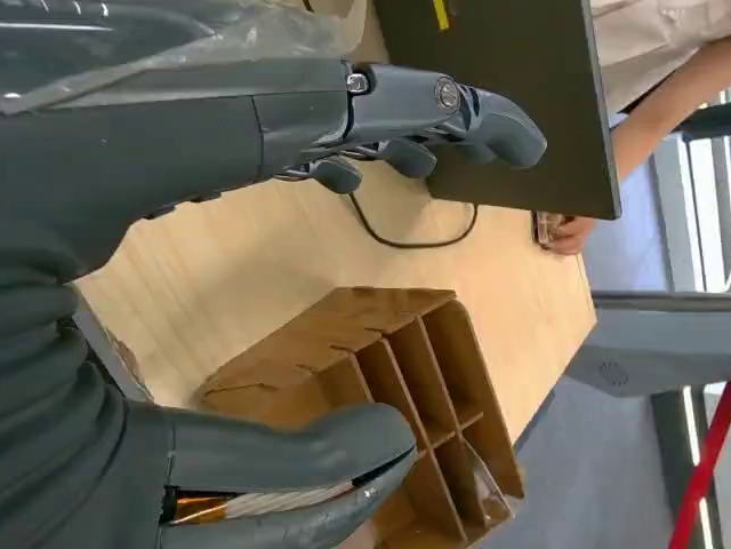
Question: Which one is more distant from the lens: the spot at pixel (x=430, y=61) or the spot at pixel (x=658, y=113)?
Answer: the spot at pixel (x=658, y=113)

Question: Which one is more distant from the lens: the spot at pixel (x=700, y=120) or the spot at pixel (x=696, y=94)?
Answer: the spot at pixel (x=700, y=120)

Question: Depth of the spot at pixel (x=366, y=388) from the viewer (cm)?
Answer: 31.2 cm

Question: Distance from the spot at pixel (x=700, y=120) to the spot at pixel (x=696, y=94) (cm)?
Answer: 215.7 cm

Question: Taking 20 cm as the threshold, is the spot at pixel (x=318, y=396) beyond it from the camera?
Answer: yes

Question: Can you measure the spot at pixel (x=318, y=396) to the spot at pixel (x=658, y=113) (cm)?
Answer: 64.1 cm

